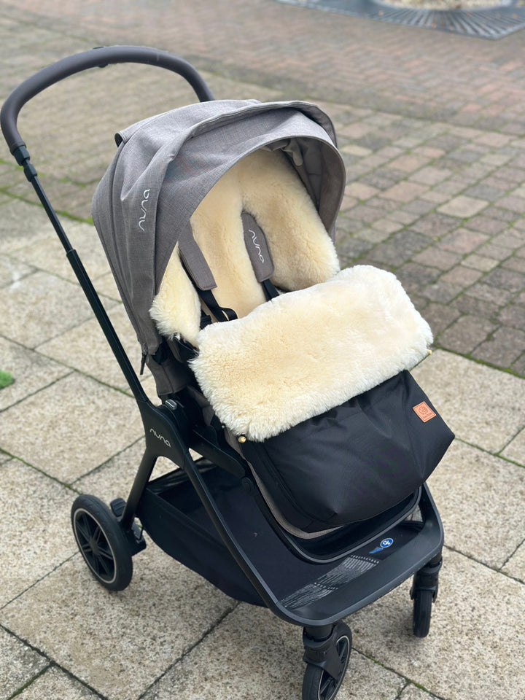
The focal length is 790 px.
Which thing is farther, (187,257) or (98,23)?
(98,23)

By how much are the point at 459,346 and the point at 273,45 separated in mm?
6281

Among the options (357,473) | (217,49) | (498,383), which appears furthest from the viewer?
(217,49)

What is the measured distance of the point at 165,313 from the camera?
7.63 feet

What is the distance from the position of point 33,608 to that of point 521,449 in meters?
2.17

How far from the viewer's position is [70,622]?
9.36 ft

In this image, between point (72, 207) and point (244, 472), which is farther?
point (72, 207)

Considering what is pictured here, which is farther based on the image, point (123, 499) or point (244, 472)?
point (123, 499)

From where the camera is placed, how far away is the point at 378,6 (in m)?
10.9

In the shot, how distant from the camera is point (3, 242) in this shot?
543 centimetres

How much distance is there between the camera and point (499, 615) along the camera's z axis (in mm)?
2820

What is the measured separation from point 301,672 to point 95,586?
856mm

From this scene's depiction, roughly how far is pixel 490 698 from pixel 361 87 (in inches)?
259

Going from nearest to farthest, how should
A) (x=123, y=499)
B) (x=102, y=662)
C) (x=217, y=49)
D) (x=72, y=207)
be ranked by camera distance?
1. (x=102, y=662)
2. (x=123, y=499)
3. (x=72, y=207)
4. (x=217, y=49)

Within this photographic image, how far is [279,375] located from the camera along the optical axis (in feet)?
7.48

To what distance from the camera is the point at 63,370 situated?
4.19 meters

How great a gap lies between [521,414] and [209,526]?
6.00 ft

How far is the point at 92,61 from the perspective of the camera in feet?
8.68

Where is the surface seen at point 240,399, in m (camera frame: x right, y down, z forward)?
(-0.06, 0.14, 2.24)

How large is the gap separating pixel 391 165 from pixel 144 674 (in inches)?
185

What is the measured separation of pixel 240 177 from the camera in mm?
2713

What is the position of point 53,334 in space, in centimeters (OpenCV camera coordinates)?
(-118, -9, 448)

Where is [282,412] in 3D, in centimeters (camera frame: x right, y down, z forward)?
(6, 17, 220)
